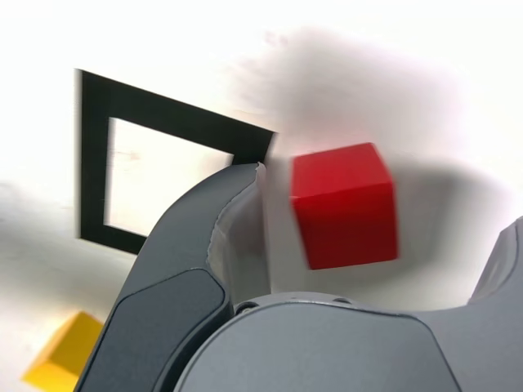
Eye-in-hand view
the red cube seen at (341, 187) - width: 3.7 centimetres.
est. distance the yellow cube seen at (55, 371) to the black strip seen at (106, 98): 18.2 centimetres.
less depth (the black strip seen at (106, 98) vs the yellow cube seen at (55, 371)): The black strip.
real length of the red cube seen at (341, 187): 5.3 centimetres.
